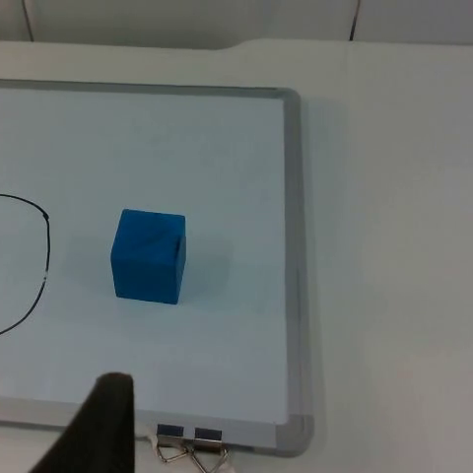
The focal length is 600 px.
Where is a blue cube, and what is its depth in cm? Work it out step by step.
Position in the image: (148, 253)
Edge pixels: (143, 300), (153, 213)
Apparent span = sqrt((153 - 143)**2 + (300 - 213)**2) = 88 px
True span ~ 6.8 cm
Depth = focal length * true span / apparent span = 600 * 6.8 / 88 = 46.4 cm
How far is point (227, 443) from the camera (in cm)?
39.3
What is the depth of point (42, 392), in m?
0.424
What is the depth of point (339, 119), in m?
0.612
